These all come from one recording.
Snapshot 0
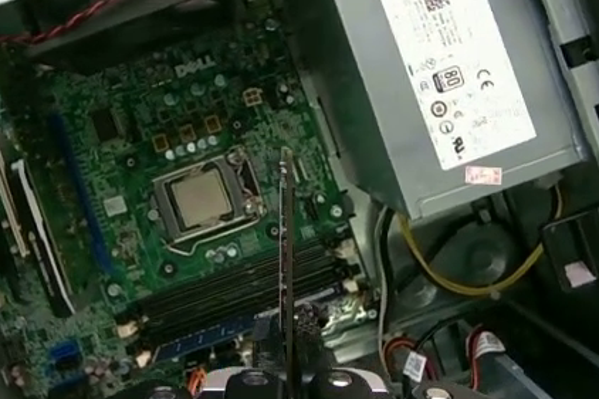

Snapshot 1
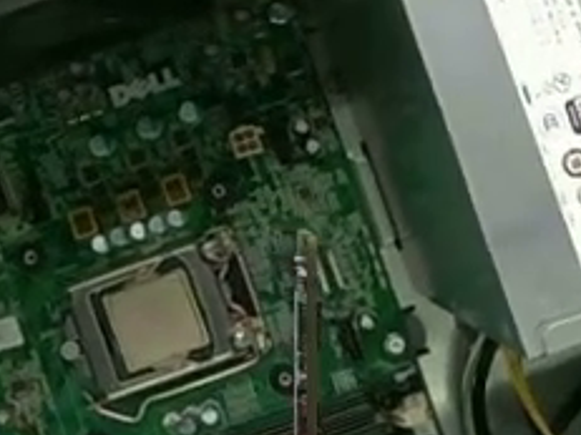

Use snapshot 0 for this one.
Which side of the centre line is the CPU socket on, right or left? left
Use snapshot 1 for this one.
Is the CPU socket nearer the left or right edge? left
